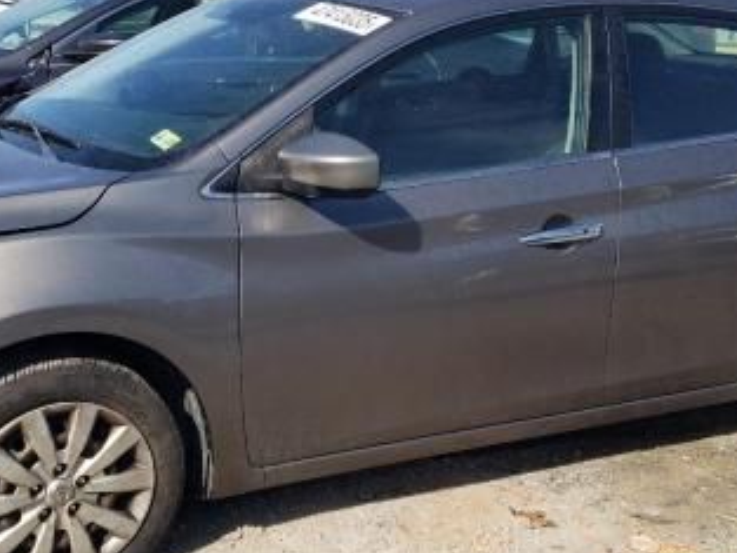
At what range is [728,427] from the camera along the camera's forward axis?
491 cm

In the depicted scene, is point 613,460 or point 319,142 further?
point 613,460

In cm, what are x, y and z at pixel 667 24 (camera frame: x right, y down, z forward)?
(100, -84, 414)

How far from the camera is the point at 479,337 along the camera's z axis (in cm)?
368

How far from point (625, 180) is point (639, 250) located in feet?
0.74

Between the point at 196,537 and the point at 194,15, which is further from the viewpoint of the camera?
the point at 194,15

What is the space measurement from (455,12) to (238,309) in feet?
3.88

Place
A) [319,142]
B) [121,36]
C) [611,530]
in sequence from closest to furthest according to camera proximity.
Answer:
[319,142] < [611,530] < [121,36]

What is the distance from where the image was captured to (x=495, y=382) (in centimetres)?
378

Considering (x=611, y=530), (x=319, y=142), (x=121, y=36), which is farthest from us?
(x=121, y=36)

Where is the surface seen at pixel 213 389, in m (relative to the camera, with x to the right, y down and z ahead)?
(-0.43, 0.31, 3.35)

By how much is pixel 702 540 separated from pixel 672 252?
0.92m

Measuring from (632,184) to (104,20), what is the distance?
413 cm

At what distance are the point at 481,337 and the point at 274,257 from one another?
72 cm

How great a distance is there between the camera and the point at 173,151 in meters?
3.45

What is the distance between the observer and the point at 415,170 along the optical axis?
3615 mm

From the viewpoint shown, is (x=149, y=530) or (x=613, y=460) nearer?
(x=149, y=530)

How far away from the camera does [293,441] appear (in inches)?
139

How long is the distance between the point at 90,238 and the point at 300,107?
72 cm

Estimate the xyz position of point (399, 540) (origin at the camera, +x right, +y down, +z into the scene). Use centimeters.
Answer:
(9, 81, 379)

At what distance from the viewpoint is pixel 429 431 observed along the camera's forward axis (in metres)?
3.74

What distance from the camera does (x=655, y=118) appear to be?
4034 millimetres

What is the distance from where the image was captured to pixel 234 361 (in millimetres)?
3345
